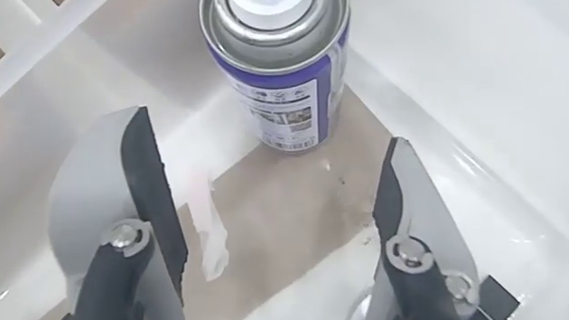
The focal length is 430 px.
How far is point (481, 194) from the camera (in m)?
0.195
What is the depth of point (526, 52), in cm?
13.3
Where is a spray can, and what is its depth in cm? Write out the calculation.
Position in the image: (275, 6)
Edges: (224, 70), (347, 0)
Span in pixels = √((347 - 224)² + (70 - 0)²) = 142 px
True span ≈ 4.0 cm
Depth = focal length · true span / span in pixels = 430 · 4.0 / 142 = 12.1 cm
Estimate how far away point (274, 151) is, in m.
0.210
